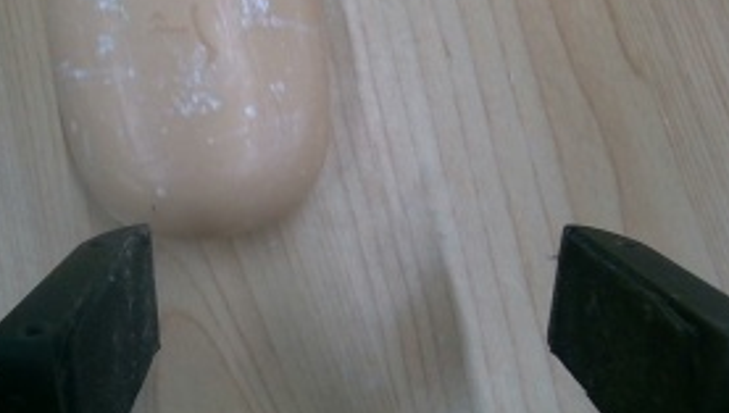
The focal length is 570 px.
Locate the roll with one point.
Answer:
(193, 61)

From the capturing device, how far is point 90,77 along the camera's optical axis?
0.358ft

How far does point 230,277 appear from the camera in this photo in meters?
0.13

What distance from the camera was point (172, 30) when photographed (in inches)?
4.36

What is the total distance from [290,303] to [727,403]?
8.5cm

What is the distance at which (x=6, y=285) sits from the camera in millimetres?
121

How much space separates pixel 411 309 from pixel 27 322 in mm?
88

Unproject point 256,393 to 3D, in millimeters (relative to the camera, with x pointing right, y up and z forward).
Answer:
(-24, -42, 125)

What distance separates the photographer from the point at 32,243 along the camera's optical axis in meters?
0.12

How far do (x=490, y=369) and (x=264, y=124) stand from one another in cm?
7.6

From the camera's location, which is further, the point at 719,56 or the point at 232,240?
the point at 719,56

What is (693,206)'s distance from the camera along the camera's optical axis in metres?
0.15

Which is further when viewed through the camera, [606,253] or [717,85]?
[717,85]

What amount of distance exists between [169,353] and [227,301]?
0.057 feet

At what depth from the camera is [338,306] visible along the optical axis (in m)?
0.13

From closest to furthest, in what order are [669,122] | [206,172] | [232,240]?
[206,172], [232,240], [669,122]

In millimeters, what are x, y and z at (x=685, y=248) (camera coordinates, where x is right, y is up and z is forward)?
(79, -11, 149)

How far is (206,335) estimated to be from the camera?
0.13m
